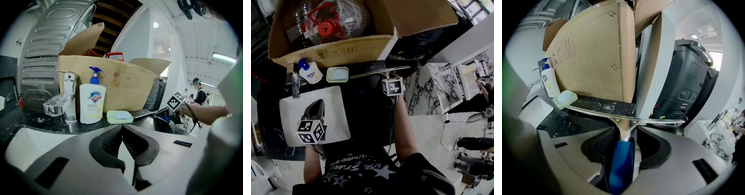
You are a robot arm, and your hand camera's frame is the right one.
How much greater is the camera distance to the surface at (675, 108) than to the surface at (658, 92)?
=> 5.5 inches.
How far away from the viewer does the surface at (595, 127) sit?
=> 4.8 inches.
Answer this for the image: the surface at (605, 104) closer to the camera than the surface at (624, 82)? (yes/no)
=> No.
